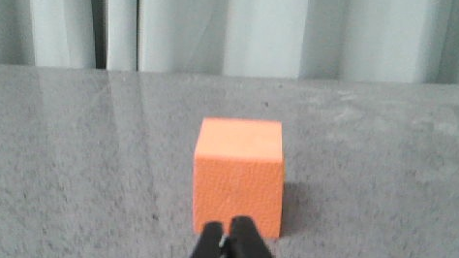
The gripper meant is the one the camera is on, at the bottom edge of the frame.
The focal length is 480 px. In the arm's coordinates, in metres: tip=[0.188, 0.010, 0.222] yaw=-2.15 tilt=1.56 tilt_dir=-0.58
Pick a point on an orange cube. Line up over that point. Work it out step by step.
Orange cube: at (239, 152)
Where the gripper would land: below the image
Gap right in the image ≈ 0.004 m
Gap up in the image ≈ 0.184 m
Image right, in the arm's axes = (cos(yaw), sin(yaw)) = (cos(-2.15), sin(-2.15)) = (-0.547, -0.837)
Image up, in the arm's axes = (-sin(yaw), cos(yaw)) = (0.837, -0.547)
Move = gap right × image right + gap up × image up = 0.004 × (-0.547, -0.837) + 0.184 × (0.837, -0.547) = (0.152, -0.104) m
Target = tip + move = (0.188, 0.010) + (0.152, -0.104) = (0.340, -0.094) m
Length of the move = √(0.152² + (-0.104)²) = 0.184 m
Lined up before the move (within 0.02 m)? 0.184 ≥ 0.02, so no
